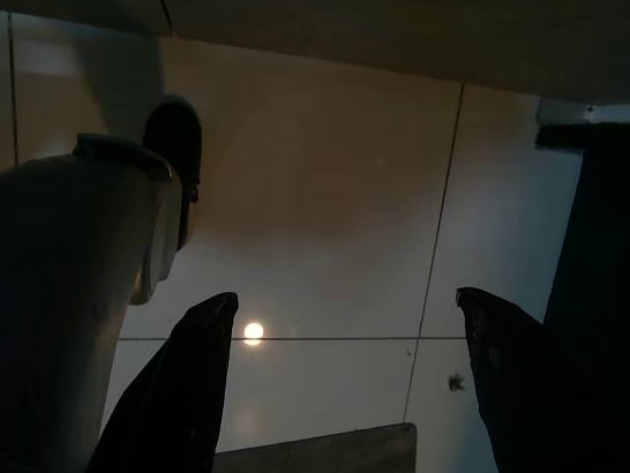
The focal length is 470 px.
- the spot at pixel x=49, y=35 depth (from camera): 50 cm
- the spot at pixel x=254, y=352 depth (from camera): 66 cm
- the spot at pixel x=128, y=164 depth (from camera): 24 cm
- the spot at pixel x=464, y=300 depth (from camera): 11 cm
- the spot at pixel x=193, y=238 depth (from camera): 59 cm
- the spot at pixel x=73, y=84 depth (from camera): 52 cm
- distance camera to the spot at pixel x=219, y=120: 56 cm
